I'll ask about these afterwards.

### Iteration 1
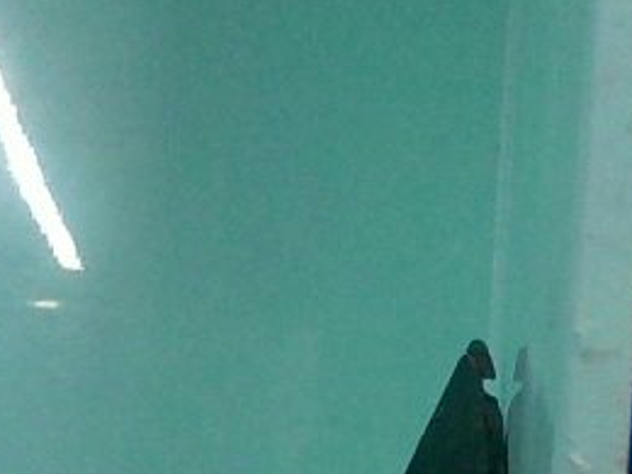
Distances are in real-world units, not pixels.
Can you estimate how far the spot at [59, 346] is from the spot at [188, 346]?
About 2.3 centimeters.
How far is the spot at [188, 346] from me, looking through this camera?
Somewhere near 17.0 centimeters.

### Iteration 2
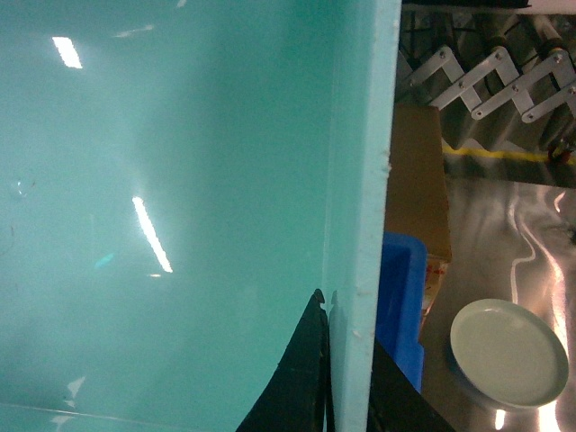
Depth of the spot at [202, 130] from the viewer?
The spot at [202, 130] sits about 15.6 centimeters away.
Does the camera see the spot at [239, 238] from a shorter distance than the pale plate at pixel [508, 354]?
Yes
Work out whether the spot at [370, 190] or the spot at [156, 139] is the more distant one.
I'd go with the spot at [156, 139].

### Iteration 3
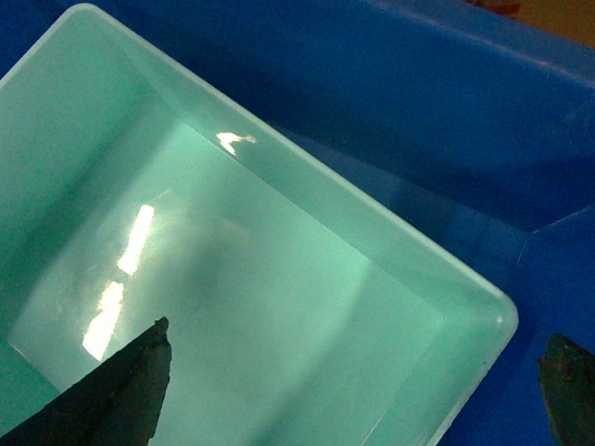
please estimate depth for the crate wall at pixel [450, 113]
21.5 centimeters from the camera.
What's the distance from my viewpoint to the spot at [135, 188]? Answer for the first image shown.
The depth is 16.8 centimeters.
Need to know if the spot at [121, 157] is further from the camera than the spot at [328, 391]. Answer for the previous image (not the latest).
Yes

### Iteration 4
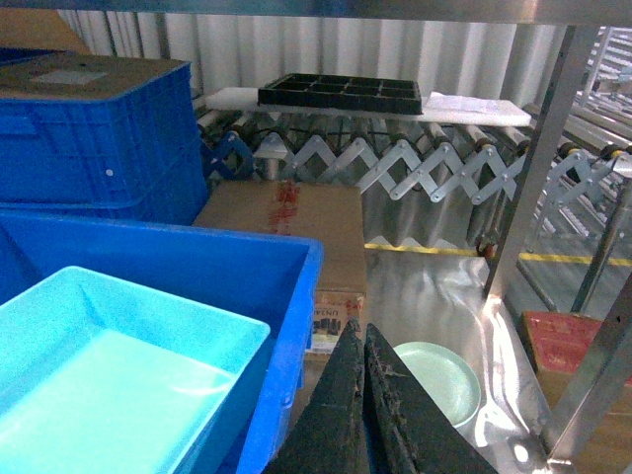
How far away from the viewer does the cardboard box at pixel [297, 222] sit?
Around 88.6 centimeters.
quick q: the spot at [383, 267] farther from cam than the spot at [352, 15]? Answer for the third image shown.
Yes

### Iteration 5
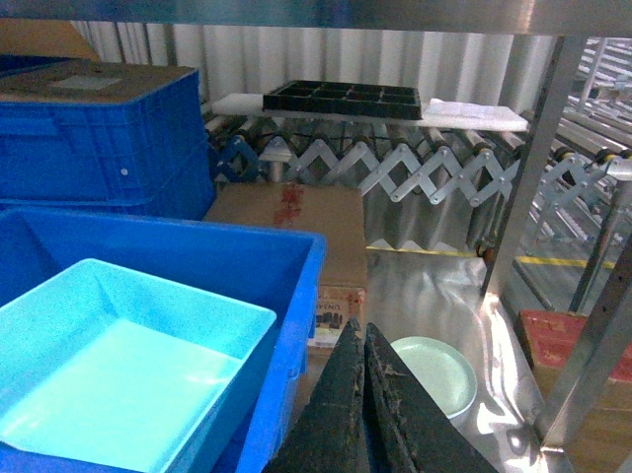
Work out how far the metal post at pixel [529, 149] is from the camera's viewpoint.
It's roughly 79.6 centimeters from the lens.
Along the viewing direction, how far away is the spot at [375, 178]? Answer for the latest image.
I'd say 109.8 centimeters.

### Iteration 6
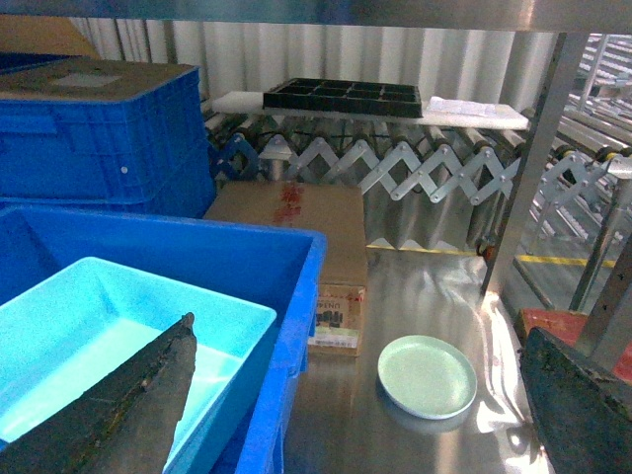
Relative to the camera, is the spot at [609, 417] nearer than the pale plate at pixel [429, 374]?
Yes
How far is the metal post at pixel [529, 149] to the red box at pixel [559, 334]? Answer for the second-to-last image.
About 48.3 centimeters, straight-line.
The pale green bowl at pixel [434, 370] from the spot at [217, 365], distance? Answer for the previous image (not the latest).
They're about 45.7 centimeters apart.
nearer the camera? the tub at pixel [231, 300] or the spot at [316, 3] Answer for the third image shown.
The spot at [316, 3] is closer.
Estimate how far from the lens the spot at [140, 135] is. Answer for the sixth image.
Roughly 63.5 centimeters from the viewpoint.
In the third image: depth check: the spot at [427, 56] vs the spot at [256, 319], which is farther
The spot at [256, 319], I'd say.
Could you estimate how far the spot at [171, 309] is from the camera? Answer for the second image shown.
It's roughly 16.8 centimeters from the lens.
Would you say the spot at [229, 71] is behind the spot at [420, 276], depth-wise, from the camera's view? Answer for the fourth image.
Yes
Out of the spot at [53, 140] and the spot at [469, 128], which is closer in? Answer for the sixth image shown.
The spot at [53, 140] is the nearer one.
